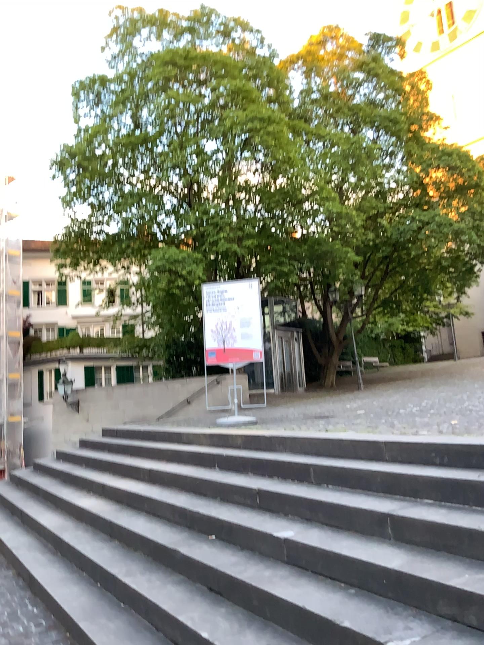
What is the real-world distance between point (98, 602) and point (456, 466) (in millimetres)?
2448

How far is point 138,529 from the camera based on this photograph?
415 cm

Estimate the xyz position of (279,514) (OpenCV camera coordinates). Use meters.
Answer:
(0.26, 1.34, 3.62)

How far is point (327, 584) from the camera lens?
265 centimetres

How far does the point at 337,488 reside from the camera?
11.4 ft

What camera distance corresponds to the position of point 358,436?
13.6ft

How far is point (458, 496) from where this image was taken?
287 centimetres

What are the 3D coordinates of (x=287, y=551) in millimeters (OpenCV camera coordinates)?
(265, 1348, 3055)

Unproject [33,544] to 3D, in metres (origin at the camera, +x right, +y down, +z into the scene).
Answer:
(-1.87, 2.05, 4.80)

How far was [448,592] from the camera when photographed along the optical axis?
2199mm

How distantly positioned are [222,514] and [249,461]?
0.93 m

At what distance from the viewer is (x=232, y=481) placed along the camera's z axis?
14.3 ft

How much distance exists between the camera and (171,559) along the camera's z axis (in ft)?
11.8

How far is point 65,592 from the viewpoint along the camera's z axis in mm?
3729
